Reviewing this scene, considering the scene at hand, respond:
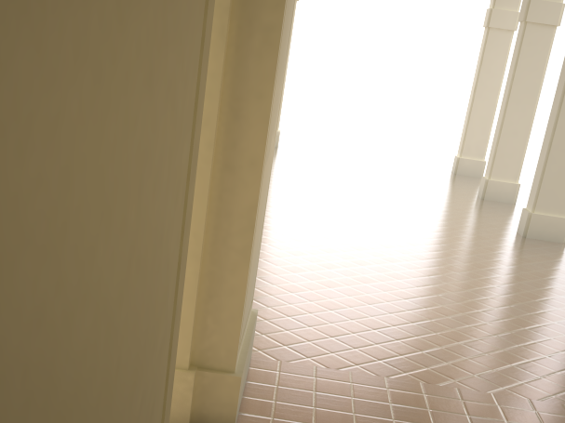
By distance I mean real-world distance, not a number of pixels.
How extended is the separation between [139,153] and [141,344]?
1.32ft

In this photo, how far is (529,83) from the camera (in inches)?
688

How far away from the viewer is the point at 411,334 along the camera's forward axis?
8.01m

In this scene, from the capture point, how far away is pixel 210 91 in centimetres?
487

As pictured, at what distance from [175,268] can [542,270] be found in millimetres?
10787

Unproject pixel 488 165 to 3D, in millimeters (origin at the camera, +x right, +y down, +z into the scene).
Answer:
(4403, -934, 18089)

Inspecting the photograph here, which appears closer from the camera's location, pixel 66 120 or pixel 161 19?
pixel 66 120

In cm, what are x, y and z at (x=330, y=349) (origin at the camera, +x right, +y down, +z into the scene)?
(44, 123, 725)

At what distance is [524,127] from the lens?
17634 millimetres

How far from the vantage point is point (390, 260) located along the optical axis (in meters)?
11.0

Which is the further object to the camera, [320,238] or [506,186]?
[506,186]

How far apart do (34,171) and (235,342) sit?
458 cm

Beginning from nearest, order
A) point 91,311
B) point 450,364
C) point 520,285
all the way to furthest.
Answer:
point 91,311, point 450,364, point 520,285

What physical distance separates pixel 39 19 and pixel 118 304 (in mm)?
565

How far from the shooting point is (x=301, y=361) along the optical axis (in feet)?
22.5

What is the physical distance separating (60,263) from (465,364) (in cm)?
690

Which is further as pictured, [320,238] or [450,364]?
[320,238]

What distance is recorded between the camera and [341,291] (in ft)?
30.1

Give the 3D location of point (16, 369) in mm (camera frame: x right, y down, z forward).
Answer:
(-254, 149, 755)

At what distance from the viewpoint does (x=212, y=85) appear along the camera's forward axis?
486cm

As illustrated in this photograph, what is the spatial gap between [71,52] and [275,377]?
5.76m

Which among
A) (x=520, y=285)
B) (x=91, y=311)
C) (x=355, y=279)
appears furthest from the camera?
(x=520, y=285)

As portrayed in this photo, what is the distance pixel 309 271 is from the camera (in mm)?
9820
